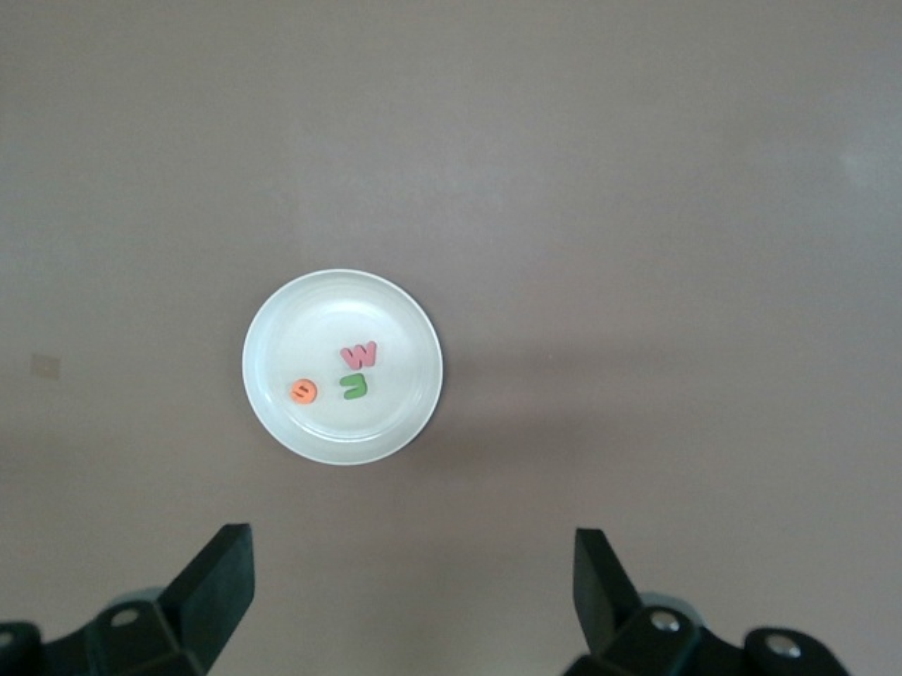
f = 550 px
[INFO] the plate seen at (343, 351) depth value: 55 cm
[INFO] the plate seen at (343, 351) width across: 20 cm
